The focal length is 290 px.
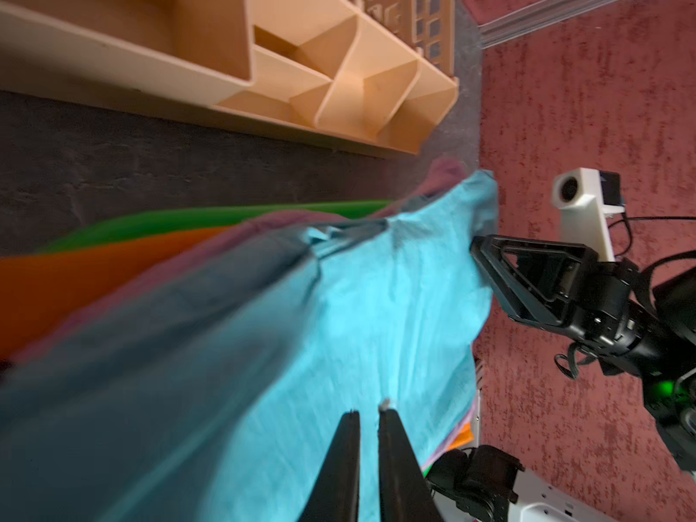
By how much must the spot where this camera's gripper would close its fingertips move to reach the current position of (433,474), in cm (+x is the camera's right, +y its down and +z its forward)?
(13.3, 27.7, 37.3)

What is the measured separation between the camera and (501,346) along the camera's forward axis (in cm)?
70.7

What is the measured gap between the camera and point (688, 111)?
1.472ft

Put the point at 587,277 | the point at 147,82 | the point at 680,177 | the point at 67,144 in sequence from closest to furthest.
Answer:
the point at 147,82 < the point at 67,144 < the point at 587,277 < the point at 680,177

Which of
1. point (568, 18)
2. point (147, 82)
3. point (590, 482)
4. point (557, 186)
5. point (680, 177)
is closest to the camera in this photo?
point (147, 82)

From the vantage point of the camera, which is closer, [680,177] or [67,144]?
[67,144]

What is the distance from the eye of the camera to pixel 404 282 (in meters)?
0.168

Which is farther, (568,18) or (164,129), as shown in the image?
(568,18)

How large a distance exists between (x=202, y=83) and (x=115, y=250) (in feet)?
0.275

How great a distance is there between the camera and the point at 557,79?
1.863 ft

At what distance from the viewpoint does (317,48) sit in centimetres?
21.5

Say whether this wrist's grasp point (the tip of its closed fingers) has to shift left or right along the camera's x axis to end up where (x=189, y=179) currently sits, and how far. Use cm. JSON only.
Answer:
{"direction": "left", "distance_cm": 11.8}

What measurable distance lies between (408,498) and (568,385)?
76.8 centimetres

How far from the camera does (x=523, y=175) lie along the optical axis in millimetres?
631

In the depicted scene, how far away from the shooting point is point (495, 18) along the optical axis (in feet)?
1.976

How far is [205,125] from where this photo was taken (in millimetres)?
213

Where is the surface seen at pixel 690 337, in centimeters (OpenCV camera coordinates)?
(27.5, 5.8, 21.2)

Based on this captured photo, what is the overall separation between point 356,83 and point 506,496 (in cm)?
51.6

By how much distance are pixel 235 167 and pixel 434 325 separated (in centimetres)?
20.1

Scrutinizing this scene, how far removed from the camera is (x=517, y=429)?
705 millimetres

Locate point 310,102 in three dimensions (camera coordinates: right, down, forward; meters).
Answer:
(-0.028, -0.115, 0.227)

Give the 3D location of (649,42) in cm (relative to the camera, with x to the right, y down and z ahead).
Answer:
(53.5, -36.2, 47.0)

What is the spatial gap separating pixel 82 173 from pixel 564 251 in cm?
33.4

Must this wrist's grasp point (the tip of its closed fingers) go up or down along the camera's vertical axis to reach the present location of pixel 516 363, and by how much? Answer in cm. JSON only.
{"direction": "down", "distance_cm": 18.7}

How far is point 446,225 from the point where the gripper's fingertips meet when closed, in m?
0.153

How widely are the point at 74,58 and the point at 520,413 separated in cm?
89.3
